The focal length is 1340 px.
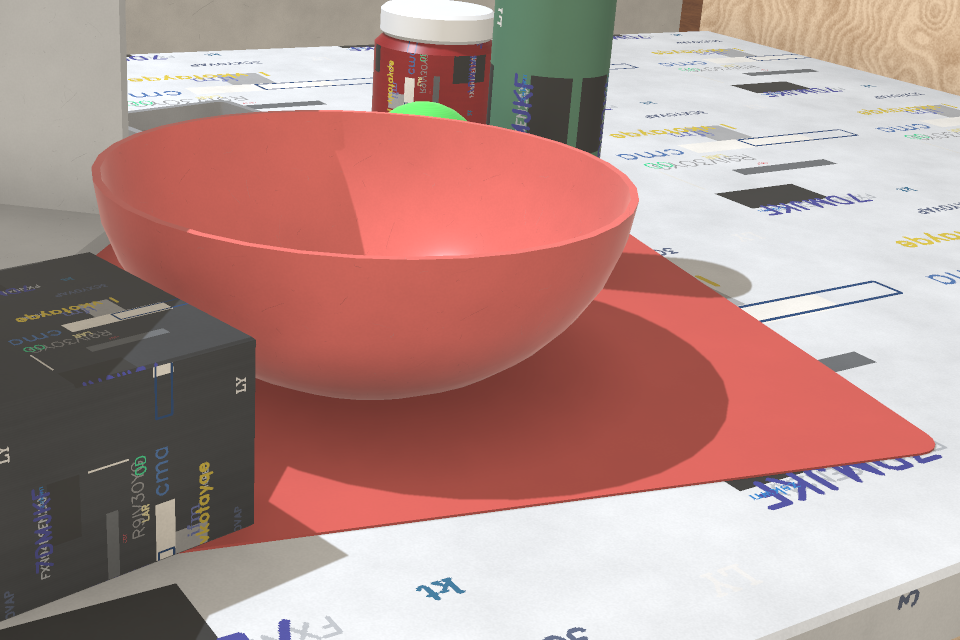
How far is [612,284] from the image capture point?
2.008ft

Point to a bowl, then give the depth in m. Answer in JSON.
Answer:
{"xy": [373, 211], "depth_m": 0.581}

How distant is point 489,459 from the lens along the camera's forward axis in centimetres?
44.2

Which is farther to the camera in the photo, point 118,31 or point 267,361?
point 118,31

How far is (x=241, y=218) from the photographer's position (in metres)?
0.56

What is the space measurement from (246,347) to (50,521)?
0.07 metres

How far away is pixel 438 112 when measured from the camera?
2.144ft

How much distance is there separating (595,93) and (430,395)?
0.17m

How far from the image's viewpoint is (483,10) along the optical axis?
28.50 inches

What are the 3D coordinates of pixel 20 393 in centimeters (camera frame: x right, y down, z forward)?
(-11.2, 1.8, 32.6)

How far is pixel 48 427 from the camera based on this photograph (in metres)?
0.33

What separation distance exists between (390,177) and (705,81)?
577 mm

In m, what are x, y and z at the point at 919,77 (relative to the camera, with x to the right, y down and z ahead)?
(0.377, -0.208, 1.149)

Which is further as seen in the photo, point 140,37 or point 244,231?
point 140,37

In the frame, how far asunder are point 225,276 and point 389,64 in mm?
325

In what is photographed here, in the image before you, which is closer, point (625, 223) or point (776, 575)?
point (776, 575)

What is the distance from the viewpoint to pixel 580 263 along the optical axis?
437 millimetres

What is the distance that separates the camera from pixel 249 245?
0.40 metres
